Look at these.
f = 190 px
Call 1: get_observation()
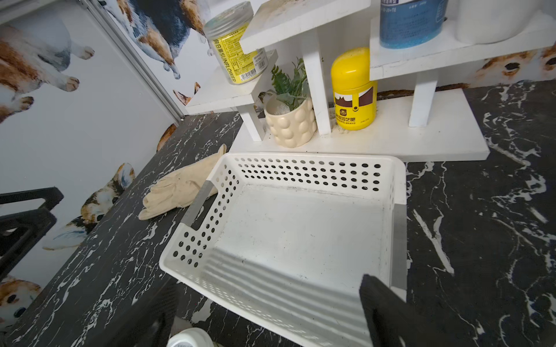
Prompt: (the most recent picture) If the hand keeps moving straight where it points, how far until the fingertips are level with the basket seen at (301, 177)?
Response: Estimated 9.7 in.

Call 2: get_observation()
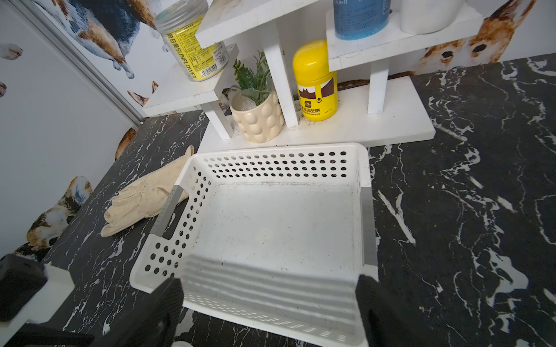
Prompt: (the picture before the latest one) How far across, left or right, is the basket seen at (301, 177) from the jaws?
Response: I'd say 2.1 in to the right.

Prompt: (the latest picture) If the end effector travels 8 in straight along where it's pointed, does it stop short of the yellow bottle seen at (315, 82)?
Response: yes

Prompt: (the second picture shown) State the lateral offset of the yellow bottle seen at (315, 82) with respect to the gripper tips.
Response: About 2.9 in to the right.

